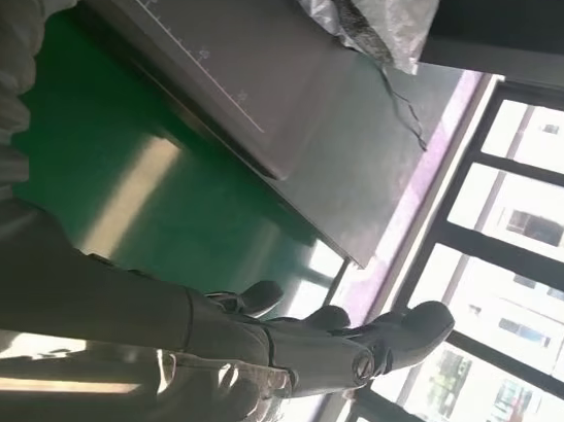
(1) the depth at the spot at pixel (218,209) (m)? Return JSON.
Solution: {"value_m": 0.46}
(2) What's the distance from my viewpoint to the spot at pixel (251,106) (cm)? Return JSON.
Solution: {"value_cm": 36}
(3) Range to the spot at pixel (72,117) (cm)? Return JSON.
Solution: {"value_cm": 32}
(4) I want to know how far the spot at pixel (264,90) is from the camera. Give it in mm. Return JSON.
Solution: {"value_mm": 362}
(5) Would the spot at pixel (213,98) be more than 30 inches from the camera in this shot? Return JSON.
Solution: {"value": false}
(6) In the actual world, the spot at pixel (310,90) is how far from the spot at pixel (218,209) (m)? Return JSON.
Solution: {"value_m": 0.15}
